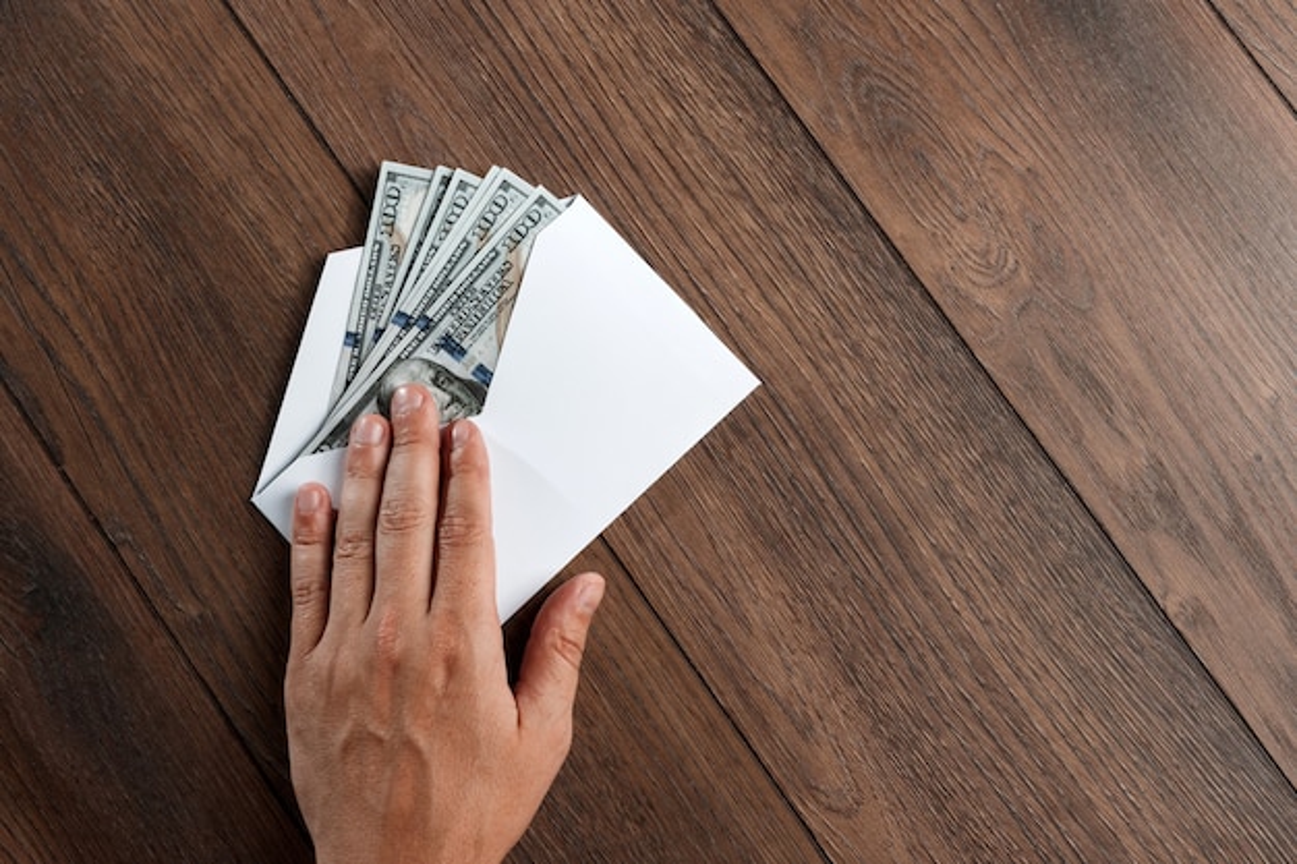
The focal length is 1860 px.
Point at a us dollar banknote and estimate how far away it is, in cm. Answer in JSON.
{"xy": [450, 301], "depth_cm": 69.2}
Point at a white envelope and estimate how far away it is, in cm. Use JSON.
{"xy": [543, 396], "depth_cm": 69.3}
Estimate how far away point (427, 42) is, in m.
0.699
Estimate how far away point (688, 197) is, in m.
0.704
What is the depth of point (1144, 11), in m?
0.717
